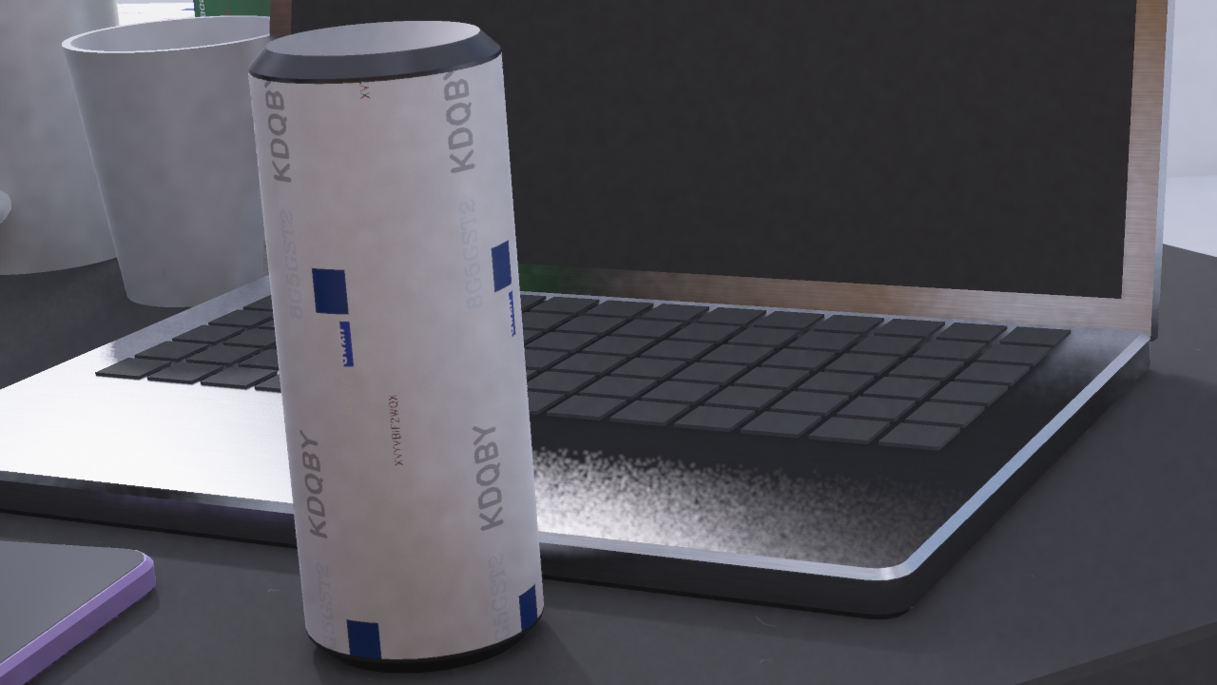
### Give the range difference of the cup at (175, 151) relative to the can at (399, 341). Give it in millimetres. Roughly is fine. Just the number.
328

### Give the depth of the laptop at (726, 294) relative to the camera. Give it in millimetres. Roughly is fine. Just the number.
779

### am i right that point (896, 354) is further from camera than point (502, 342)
yes

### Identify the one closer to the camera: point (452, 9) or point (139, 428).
point (139, 428)

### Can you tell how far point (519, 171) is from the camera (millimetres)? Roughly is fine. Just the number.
809

